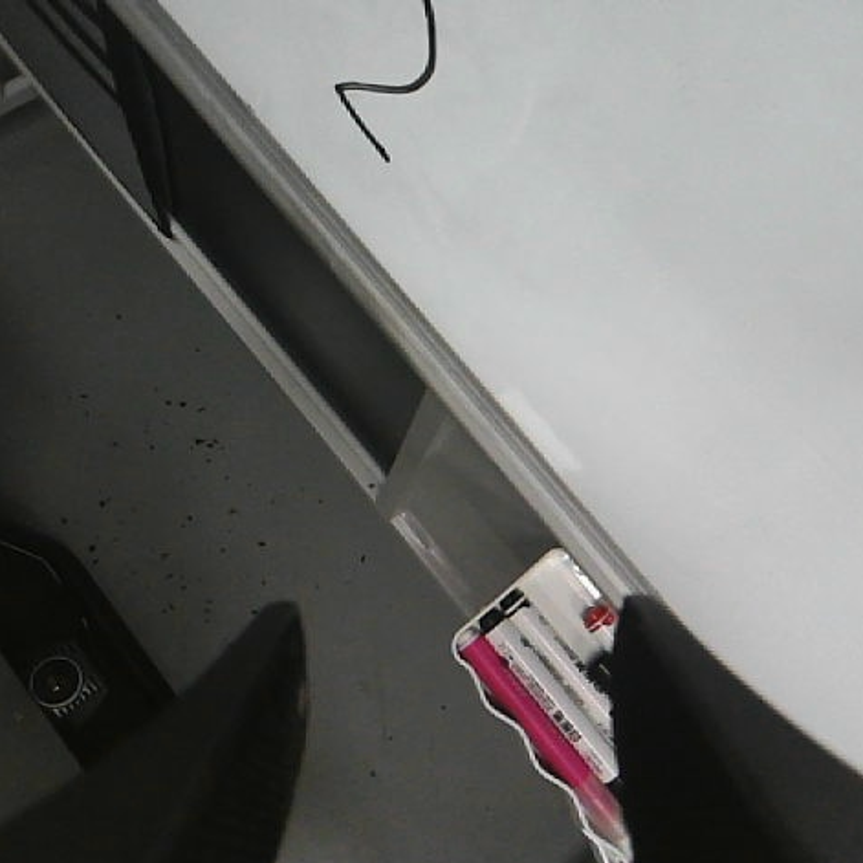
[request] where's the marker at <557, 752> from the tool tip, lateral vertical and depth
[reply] 4.9 cm right, 25.9 cm down and 28.4 cm forward.
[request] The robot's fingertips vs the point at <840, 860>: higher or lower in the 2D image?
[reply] Higher.
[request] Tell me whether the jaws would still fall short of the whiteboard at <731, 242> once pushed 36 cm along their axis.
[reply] Nope.
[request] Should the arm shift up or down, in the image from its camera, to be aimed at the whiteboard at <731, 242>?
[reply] Up.
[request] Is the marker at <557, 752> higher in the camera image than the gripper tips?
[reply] Nope.
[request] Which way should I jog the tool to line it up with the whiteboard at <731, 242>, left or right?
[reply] Right.
